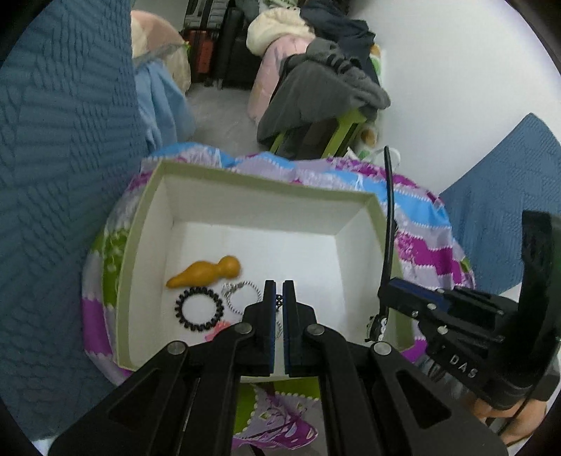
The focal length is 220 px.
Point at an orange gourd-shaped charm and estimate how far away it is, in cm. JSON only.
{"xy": [207, 272], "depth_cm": 22.2}
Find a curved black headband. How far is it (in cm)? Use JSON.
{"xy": [389, 224], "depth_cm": 16.0}
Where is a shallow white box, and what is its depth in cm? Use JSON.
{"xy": [147, 218], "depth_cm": 16.2}
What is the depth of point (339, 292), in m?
0.277
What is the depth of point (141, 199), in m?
0.146
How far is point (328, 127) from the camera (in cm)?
87.5
